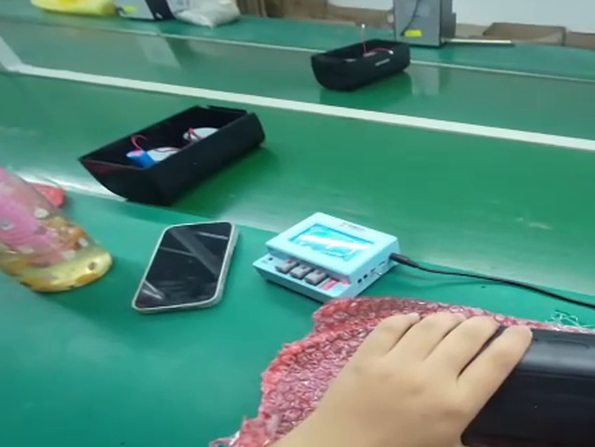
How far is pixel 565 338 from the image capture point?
0.195 meters

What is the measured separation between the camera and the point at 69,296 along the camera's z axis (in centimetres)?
49.8

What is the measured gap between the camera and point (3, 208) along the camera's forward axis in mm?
448

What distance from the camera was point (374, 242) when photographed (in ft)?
1.308

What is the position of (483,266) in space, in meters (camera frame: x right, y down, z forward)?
(0.188, 0.054, 0.413)

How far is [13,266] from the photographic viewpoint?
48.4cm

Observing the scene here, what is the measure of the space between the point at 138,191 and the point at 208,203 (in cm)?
7.9

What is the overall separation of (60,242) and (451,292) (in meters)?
0.356

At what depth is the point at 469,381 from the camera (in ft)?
0.579

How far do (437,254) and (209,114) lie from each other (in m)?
0.449

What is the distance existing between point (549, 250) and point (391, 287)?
0.193 m

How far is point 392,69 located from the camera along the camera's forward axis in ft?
3.256

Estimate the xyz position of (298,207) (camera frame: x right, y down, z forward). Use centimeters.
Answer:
(0.5, -2.5, 58.8)

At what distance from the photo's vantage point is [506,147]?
0.604 metres

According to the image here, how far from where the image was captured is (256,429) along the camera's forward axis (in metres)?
0.292

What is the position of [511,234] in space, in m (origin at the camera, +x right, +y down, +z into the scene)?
(0.244, 0.009, 0.463)
